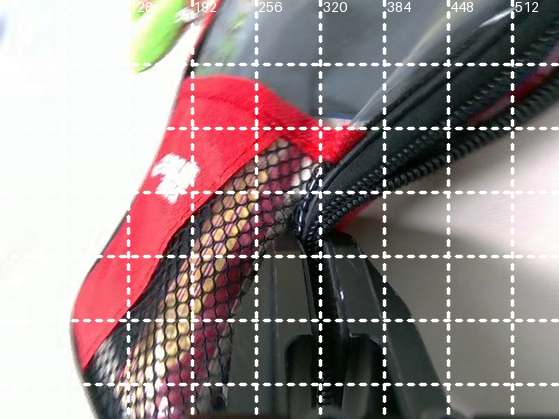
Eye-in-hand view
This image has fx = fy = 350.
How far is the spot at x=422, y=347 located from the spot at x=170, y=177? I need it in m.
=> 0.088 metres
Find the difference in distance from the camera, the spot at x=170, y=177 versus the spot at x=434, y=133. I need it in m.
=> 0.046 metres
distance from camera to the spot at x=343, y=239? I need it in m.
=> 0.083 metres
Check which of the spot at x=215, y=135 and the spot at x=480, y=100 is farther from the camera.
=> the spot at x=215, y=135
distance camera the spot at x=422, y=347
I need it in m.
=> 0.059 metres
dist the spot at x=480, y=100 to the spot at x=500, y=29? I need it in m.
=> 0.013 metres
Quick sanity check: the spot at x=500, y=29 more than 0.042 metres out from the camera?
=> yes
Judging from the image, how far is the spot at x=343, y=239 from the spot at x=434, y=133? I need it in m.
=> 0.031 metres
